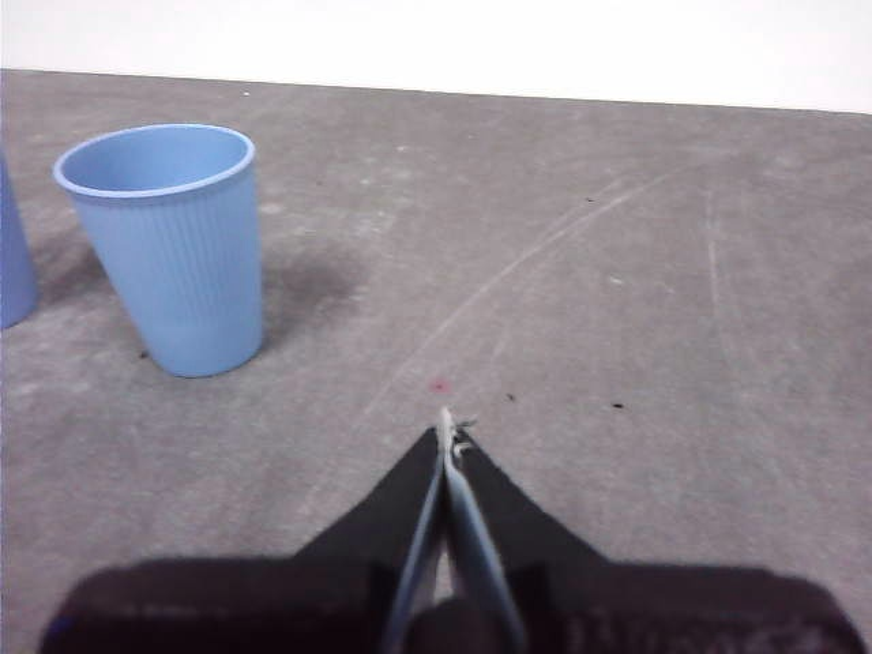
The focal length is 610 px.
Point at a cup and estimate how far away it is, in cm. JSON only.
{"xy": [161, 194], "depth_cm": 24.4}
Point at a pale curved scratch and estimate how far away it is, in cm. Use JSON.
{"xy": [582, 221], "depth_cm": 46.1}
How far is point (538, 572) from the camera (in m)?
0.062
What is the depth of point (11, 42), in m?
0.738
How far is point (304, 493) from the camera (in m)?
0.256
